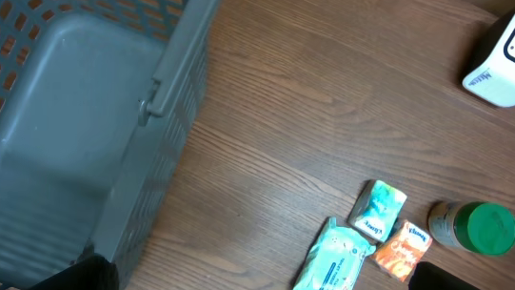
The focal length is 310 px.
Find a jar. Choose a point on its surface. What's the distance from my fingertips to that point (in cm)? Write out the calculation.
Where the fingertips would meet: pixel (258, 275), depth: about 9.5 cm
Jar: pixel (472, 226), depth: about 38.2 cm
Ahead = object depth - fingertip depth = 38.2 - 9.5 = 28.7 cm
Right of the fingertips: about 26.4 cm
Down from the fingertips: about 4.2 cm
Total distance = sqrt(ahead^2 + right^2 + down^2) = sqrt(28.7^2 + 26.4^2 + 4.2^2) = 39.2 cm
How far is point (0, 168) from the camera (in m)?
0.40
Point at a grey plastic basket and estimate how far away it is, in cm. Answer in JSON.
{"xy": [81, 64], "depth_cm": 42.5}
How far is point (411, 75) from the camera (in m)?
0.48
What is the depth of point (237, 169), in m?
0.45
